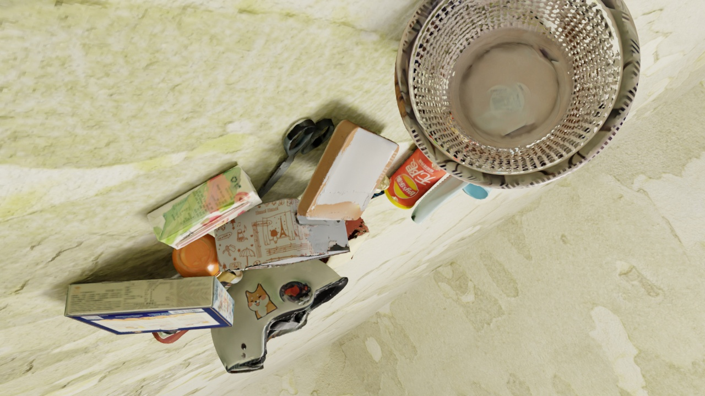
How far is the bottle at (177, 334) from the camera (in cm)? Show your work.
Edge pixels: (159, 341), (239, 271)
Actual size across the line of sight ≈ 18.8 cm
Size in pixels = √((239 − 159)² + (341 − 271)²) = 106 px
Focal length ≈ 510 px
Distance = focal length × actual size / size in pixels = 510 × 18.8 / 106 = 90.5 cm
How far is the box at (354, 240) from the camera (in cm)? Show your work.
Edge pixels: (363, 219), (331, 267)
Actual size across the line of sight ≈ 11.7 cm
Size in pixels = √((363 − 331)² + (267 − 219)²) = 58 px
Distance = focal length × actual size / size in pixels = 510 × 11.7 / 58 = 102.9 cm
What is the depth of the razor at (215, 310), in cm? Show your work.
Edge pixels: (153, 334), (241, 275)
Actual size across the line of sight ≈ 17.4 cm
Size in pixels = √((241 − 153)² + (334 − 275)²) = 106 px
Distance = focal length × actual size / size in pixels = 510 × 17.4 / 106 = 83.7 cm
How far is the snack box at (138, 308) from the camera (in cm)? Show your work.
Edge pixels: (64, 310), (233, 302)
Actual size across the line of sight ≈ 23.8 cm
Size in pixels = √((233 − 64)² + (310 − 302)²) = 169 px
Distance = focal length × actual size / size in pixels = 510 × 23.8 / 169 = 71.8 cm
